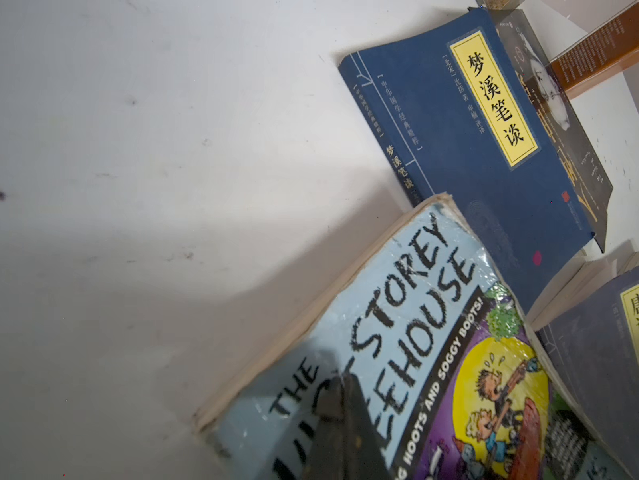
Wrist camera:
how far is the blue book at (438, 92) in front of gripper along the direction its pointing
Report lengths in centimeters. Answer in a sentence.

Projected onto the approach axis, the distance from the fingertips to the blue book at (438, 92) comes to 13.7 cm.

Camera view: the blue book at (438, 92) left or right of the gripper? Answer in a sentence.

Relative to the end effector, the blue book at (438, 92) falls on the right.

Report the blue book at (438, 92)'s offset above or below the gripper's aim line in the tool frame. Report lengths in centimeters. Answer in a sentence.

In the wrist camera image, the vertical offset of the blue book at (438, 92) from the gripper's pointing line is 8.7 cm up.

